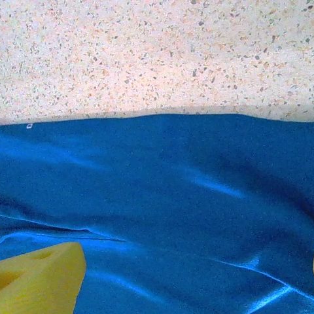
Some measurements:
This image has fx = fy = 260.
1. whats the distance gripper tips -> the blue cloth seen at (200, 196)
In centimeters, please. Round it.
About 11 cm.
